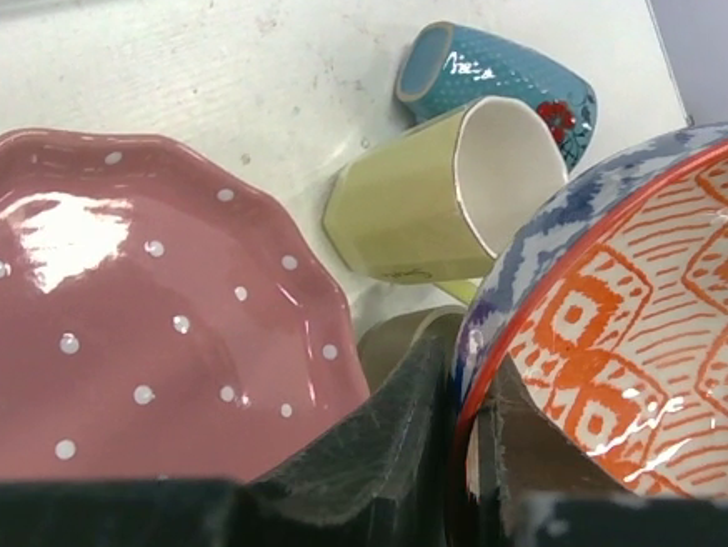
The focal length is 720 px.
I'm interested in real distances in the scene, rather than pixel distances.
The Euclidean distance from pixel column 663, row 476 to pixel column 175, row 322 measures 194mm.
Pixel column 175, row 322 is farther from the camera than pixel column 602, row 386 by 128mm.
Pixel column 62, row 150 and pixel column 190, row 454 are 118mm apart.
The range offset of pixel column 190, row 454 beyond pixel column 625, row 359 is 119mm.
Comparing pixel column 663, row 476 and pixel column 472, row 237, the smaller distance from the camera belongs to pixel column 663, row 476.
